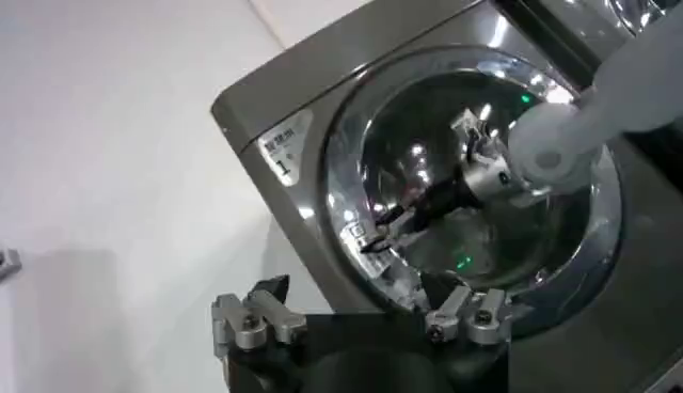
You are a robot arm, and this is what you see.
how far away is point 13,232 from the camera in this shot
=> 54.3 in
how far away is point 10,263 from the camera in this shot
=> 52.0 in
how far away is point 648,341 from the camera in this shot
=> 23.3 in
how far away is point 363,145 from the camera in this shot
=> 26.5 in
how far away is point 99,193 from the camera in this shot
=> 56.2 in
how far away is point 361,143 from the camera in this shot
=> 26.5 in
